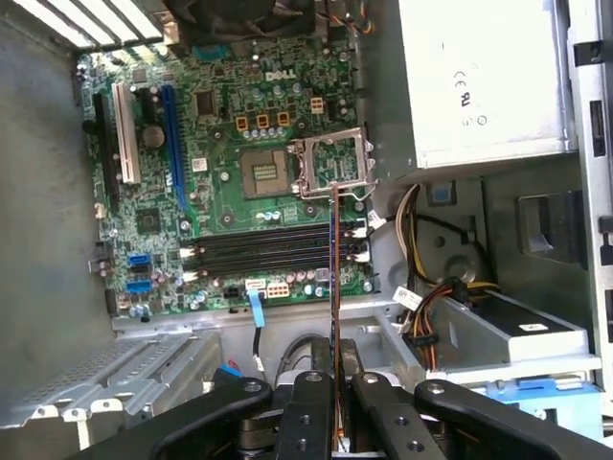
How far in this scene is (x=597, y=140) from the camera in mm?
182

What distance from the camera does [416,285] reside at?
34.0cm

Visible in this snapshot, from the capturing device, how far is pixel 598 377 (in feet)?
0.62

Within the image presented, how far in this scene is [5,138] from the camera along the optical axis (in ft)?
0.84

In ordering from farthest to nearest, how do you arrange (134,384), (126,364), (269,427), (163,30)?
1. (163,30)
2. (126,364)
3. (134,384)
4. (269,427)

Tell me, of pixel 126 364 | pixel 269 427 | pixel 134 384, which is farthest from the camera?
pixel 126 364

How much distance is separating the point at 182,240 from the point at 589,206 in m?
0.28

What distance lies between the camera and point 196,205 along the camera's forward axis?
13.41 inches

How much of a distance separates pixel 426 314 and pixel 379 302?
46 mm

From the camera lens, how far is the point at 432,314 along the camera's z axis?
32.6cm

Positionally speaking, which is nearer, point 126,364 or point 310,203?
point 126,364

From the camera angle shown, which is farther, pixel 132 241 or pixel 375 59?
pixel 132 241

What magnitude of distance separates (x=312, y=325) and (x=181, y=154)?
197mm

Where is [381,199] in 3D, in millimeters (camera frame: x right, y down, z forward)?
(68, -31, 345)

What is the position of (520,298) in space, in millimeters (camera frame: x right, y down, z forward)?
(161, 49, 284)

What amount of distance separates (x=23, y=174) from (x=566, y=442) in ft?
1.08

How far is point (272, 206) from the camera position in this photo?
0.34 meters

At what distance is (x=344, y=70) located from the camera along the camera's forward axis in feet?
1.09

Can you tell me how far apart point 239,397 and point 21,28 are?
13.01 inches

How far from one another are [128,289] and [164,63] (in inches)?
8.09

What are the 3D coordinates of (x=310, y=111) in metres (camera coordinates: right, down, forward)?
(0.003, -0.108, 0.333)

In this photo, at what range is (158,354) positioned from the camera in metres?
0.29

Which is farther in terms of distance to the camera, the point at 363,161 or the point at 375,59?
the point at 363,161
